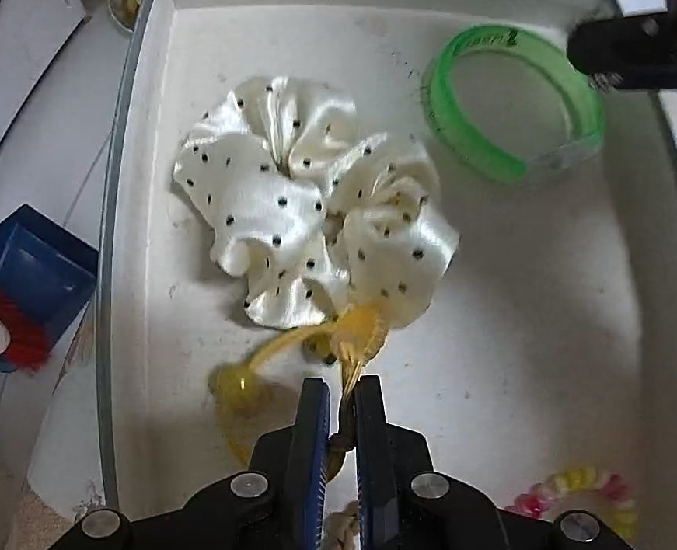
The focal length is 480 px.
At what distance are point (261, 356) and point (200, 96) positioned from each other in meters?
0.104

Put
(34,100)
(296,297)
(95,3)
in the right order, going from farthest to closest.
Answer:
1. (95,3)
2. (34,100)
3. (296,297)

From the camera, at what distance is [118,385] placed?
12.5cm

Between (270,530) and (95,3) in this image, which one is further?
(95,3)

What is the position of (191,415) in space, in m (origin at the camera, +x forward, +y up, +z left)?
(0.148, -0.046, 0.048)

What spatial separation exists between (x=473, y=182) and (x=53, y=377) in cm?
75.1

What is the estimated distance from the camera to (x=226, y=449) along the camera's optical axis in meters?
0.146

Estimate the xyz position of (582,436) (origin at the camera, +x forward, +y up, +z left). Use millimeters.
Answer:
(159, -62, -93)

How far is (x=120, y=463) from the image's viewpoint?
0.118 metres

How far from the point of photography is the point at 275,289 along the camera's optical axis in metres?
0.141

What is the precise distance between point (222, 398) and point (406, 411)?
0.199 feet

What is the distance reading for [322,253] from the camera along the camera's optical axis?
0.137 metres

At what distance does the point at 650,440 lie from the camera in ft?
0.531

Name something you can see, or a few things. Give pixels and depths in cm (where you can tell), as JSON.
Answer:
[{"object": "cream dotted scrunchie", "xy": [308, 220], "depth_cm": 14.0}, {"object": "pink-yellow bead bracelet", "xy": [581, 496]}, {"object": "green bangle", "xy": [511, 111]}, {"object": "yellow hair tie", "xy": [308, 352]}]

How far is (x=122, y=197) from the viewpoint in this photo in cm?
13.6

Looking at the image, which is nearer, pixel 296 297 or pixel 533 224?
pixel 296 297

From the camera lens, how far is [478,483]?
5.93 inches

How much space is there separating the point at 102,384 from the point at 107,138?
800mm
